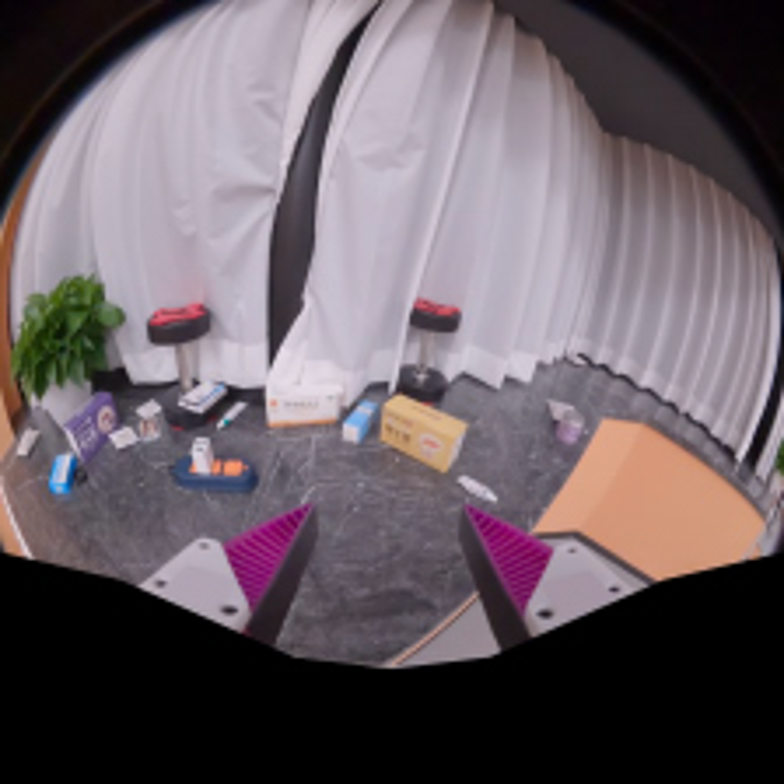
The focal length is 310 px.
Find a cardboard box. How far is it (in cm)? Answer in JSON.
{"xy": [425, 432], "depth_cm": 62.2}
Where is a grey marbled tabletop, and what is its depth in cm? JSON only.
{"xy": [386, 491], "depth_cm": 56.6}
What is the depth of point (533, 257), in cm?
78.7
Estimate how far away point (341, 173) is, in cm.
49.7
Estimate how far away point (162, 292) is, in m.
0.55
